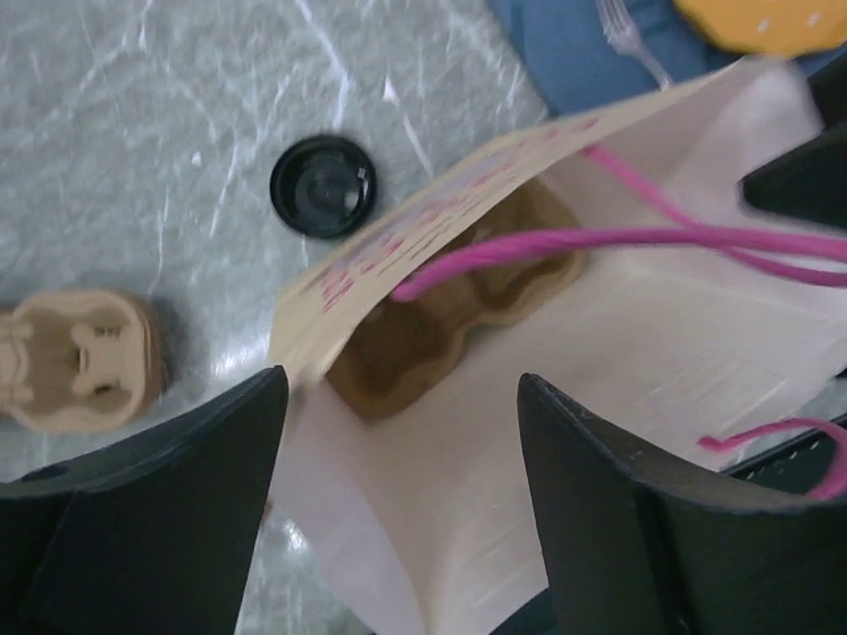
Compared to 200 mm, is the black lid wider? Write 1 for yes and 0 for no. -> 0
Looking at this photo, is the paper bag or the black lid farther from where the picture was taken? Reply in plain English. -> In terms of distance to the camera, between the paper bag and the black lid the larger belongs to the black lid.
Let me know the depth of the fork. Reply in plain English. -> Seen from the camera, the fork lies at a depth of 446 mm.
